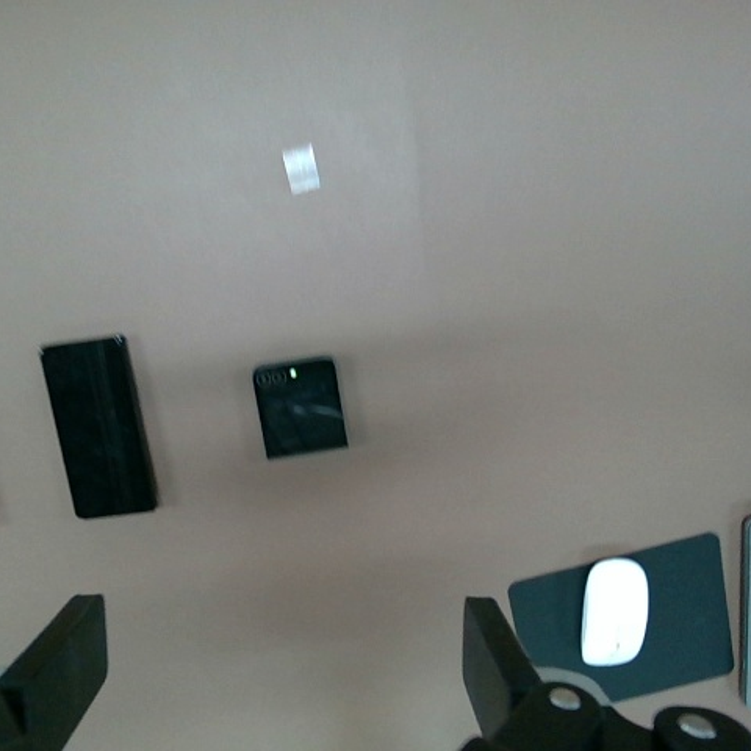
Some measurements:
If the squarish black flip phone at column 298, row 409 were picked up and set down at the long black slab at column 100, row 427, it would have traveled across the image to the left.
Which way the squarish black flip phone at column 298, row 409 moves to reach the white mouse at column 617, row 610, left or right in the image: right.
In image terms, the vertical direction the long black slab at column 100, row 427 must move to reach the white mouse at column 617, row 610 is down.
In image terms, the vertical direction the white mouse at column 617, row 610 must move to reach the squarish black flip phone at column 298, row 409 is up.
